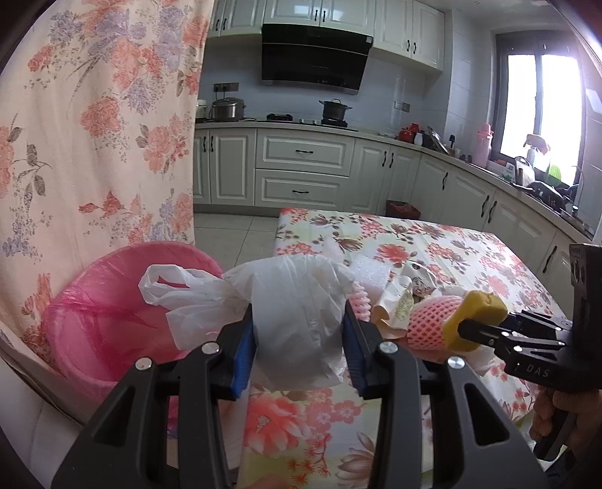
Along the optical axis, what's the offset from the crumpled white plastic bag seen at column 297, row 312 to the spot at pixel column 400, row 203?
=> 168.3 centimeters
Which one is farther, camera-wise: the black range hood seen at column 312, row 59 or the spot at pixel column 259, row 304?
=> the black range hood seen at column 312, row 59
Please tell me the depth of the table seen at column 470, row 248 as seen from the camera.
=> 54.5 centimeters
